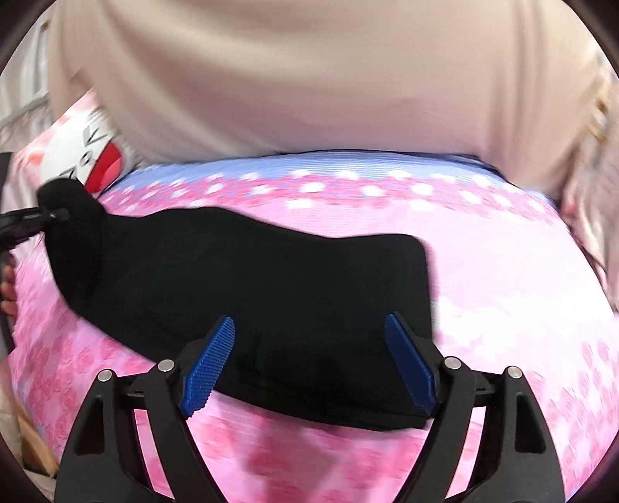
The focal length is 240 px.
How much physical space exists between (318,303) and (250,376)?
0.266 ft

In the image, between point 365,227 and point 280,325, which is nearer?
point 280,325

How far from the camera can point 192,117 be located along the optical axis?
42.5 cm

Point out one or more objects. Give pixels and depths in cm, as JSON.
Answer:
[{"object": "pink flowered bedspread", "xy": [503, 290], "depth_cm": 20.3}, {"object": "black pants", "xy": [247, 279], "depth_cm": 21.6}]

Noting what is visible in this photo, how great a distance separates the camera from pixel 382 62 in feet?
0.89

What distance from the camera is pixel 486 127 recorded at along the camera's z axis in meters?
0.32

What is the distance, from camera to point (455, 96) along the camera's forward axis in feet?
0.94

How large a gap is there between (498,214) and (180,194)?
1.985 feet

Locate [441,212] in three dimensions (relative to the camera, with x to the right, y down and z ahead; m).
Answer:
(0.203, -0.058, 0.320)

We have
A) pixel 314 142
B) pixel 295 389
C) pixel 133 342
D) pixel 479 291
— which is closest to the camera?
pixel 295 389

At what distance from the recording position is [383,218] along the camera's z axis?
31.5 centimetres

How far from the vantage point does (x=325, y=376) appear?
147 mm

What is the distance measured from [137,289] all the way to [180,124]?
42.3 cm

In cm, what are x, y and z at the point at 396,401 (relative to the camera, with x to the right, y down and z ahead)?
(5.8, 10.0, 12.7)

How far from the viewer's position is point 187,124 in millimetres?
440

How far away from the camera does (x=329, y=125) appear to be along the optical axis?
1.278 ft

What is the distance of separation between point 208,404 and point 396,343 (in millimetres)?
149

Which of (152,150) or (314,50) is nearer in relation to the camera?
(314,50)
